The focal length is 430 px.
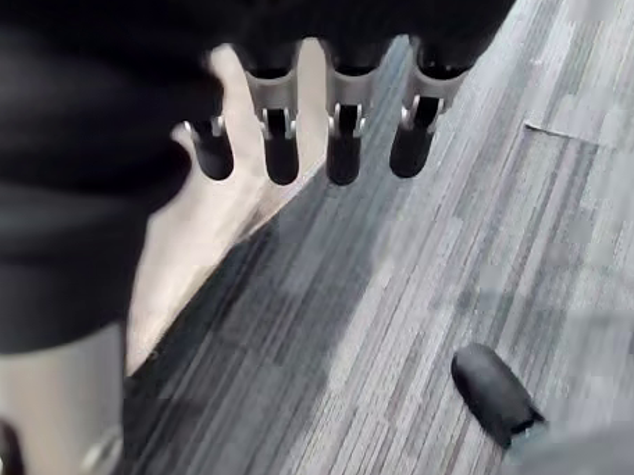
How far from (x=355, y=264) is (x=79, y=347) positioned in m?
0.568

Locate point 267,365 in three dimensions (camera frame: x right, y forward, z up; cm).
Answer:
(-7.0, 61.4, -18.5)

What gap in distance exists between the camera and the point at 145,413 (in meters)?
0.630

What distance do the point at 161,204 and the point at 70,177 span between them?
1.6cm

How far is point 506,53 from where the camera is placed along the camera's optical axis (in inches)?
28.82

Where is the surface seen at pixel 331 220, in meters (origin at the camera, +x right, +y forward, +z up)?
(0.023, 0.684, 0.026)

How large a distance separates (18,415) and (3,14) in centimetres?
7.5

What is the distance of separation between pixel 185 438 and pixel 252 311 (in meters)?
0.197

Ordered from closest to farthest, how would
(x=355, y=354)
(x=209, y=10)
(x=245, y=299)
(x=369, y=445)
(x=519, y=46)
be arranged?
(x=209, y=10)
(x=369, y=445)
(x=355, y=354)
(x=245, y=299)
(x=519, y=46)

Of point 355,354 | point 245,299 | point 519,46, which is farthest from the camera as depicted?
point 519,46

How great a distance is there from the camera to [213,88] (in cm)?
7.5

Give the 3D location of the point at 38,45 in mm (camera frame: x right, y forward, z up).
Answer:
(-33, 56, 23)

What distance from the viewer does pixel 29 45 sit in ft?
0.181

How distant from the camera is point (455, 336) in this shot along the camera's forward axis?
1.859 ft

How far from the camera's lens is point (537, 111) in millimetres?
674

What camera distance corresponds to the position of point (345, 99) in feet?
0.516

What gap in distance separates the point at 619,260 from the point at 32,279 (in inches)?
25.81

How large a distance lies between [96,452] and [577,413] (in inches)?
22.04

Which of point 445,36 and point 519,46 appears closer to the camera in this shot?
point 445,36

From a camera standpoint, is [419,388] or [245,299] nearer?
[419,388]

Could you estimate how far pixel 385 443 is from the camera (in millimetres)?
535

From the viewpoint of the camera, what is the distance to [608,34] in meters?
0.703
